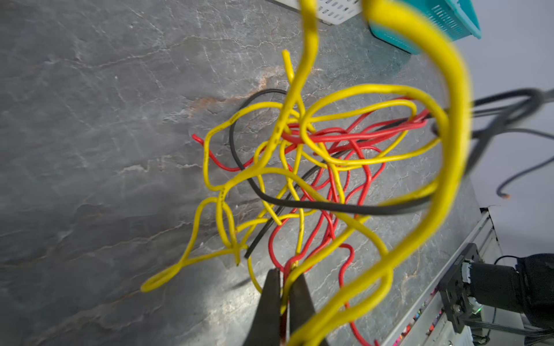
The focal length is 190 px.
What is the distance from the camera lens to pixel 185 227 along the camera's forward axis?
130 mm

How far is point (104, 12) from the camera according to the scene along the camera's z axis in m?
0.129

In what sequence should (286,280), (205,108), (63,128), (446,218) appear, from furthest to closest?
(446,218), (205,108), (63,128), (286,280)

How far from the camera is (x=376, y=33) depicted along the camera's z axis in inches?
13.58

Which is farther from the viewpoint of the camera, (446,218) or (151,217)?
(446,218)

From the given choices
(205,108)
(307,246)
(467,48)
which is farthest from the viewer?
(467,48)

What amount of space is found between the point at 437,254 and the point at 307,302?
0.365 meters

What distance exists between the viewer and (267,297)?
74 mm

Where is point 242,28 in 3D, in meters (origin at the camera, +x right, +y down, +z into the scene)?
(-0.037, -0.129, 0.190)

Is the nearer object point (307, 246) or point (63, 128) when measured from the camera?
point (63, 128)

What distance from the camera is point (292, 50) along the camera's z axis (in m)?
0.224

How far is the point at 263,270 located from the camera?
153mm

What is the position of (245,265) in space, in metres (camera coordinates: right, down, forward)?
(-0.026, 0.067, 0.146)

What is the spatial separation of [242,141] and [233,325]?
127 mm

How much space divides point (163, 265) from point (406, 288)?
286mm

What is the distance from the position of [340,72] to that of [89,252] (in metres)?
0.298

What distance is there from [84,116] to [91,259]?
0.075m

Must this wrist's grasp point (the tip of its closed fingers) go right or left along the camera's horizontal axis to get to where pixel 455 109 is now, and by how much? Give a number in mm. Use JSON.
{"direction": "right", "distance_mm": 36}

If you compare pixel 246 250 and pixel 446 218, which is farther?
pixel 446 218

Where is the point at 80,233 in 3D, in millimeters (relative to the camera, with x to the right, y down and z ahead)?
(-106, 31, 103)

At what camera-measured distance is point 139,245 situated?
11.5 centimetres

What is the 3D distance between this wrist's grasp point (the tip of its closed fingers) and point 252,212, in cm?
7.0

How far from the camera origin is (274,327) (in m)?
0.063

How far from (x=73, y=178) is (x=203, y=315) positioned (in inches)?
4.18

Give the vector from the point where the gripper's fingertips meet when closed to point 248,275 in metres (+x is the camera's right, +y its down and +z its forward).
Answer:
(-0.023, 0.023, 0.052)

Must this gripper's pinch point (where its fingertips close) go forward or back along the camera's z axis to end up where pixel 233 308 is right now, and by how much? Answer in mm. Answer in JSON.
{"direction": "forward", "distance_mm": 42}

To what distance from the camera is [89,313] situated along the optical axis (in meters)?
0.099
